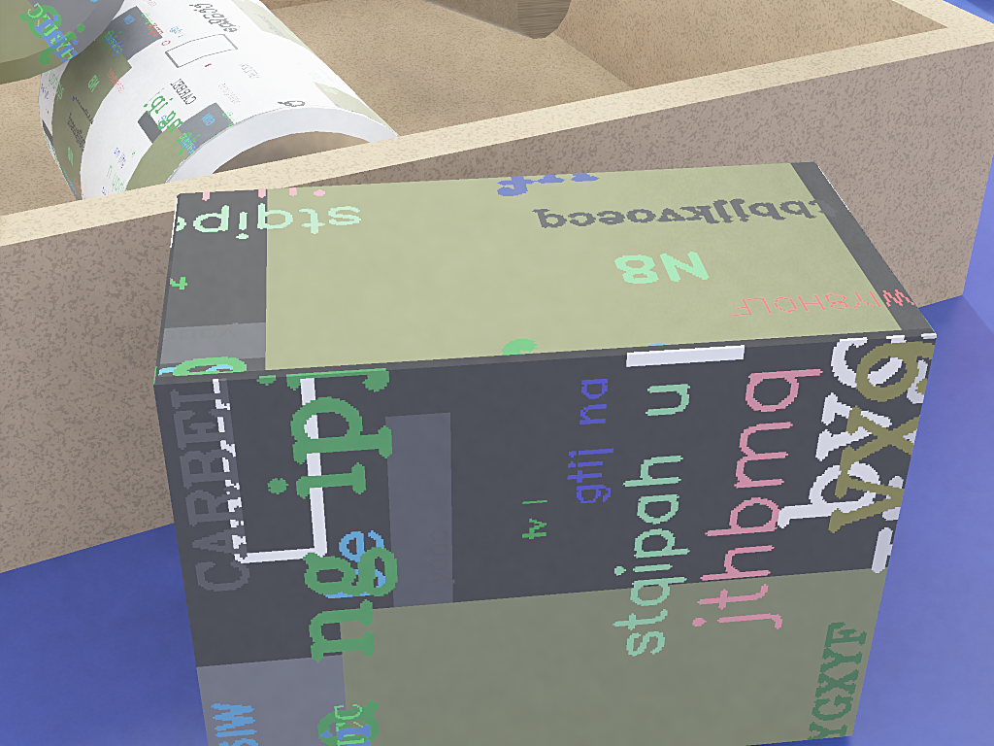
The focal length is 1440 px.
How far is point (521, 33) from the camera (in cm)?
45.8
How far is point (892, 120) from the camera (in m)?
0.354
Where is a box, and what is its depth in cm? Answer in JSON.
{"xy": [535, 457], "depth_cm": 22.1}
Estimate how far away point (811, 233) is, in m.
0.242
